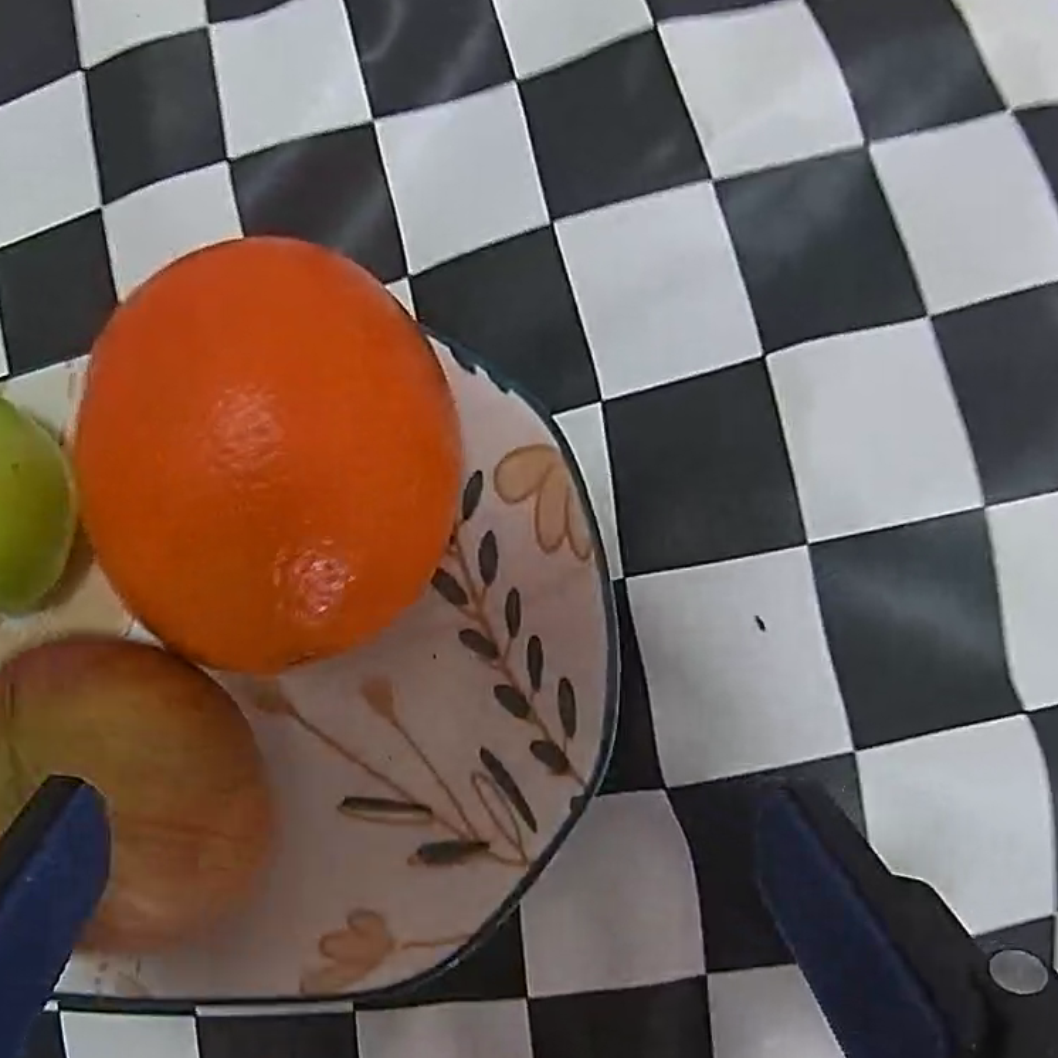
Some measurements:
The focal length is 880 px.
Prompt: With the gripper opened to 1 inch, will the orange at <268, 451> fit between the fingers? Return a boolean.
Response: false

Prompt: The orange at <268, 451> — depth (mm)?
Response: 143 millimeters or so.

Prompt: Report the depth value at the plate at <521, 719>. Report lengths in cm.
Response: Close to 17.9 centimeters.

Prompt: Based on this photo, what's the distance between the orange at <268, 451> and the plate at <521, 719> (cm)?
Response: Around 7.8 centimeters.

